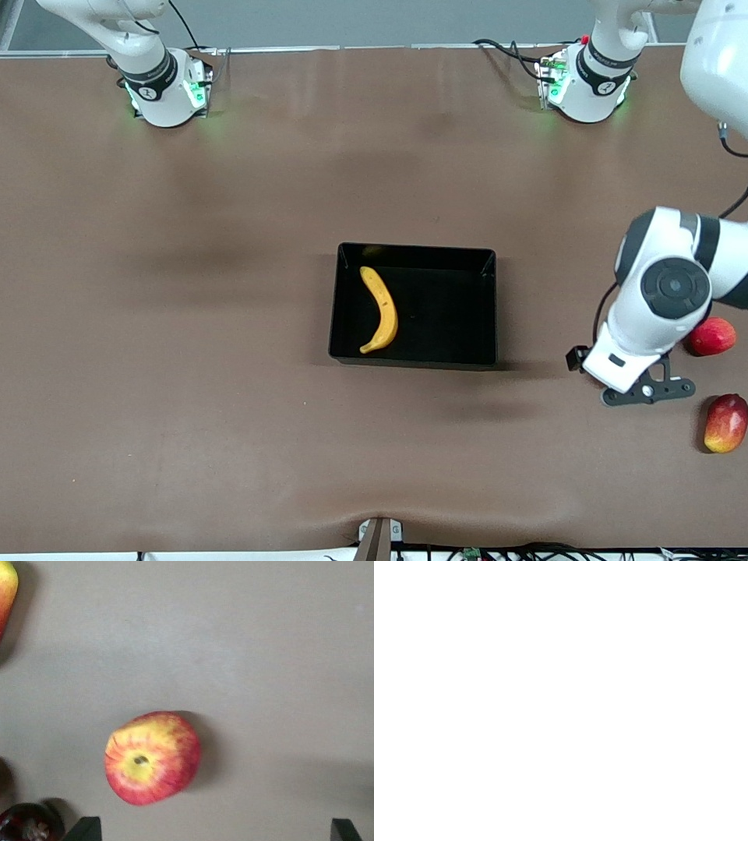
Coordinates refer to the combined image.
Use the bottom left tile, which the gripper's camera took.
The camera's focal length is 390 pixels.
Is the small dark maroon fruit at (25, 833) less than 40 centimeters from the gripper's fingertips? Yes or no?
yes
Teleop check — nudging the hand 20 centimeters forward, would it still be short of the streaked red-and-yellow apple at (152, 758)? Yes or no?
no
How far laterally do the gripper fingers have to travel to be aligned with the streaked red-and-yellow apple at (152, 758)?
left by 0.055 meters
